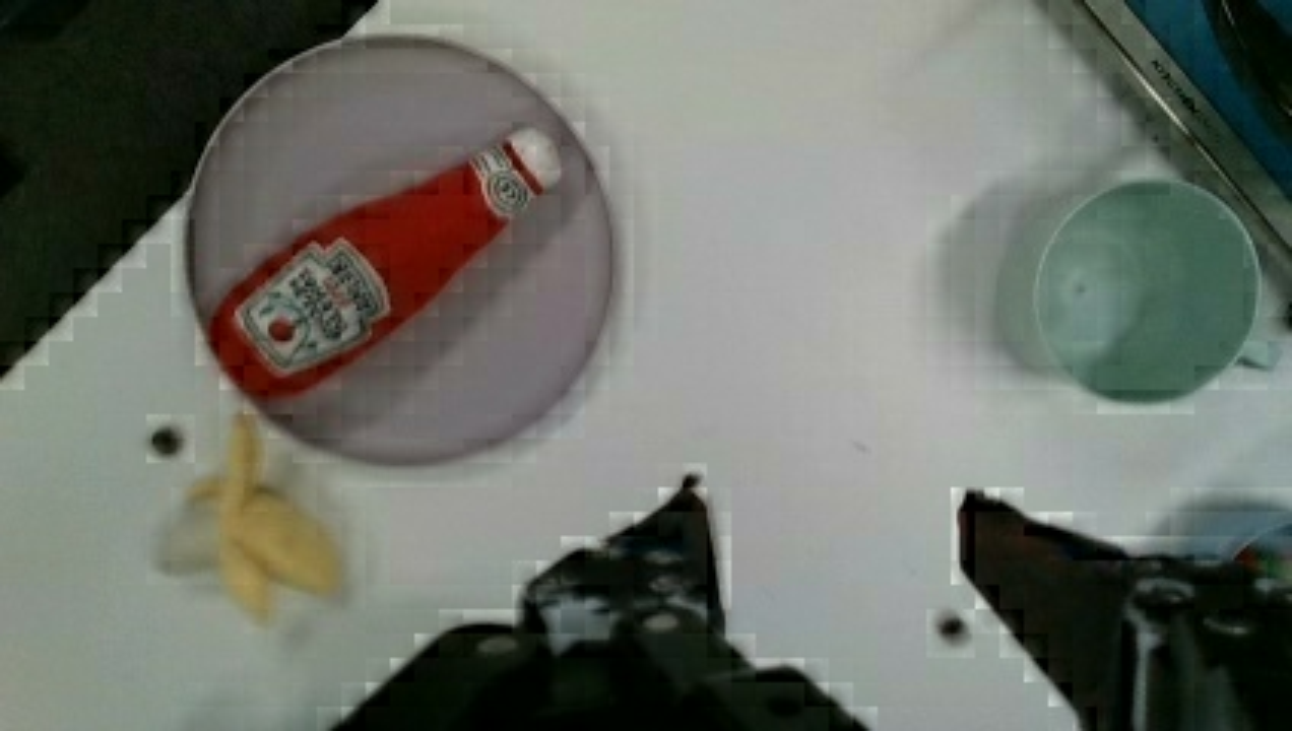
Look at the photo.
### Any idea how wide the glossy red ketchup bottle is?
Just about 0.062 m.

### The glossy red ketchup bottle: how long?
around 0.214 m

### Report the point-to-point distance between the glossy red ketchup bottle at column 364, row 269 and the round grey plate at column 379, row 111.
Approximately 0.096 m.

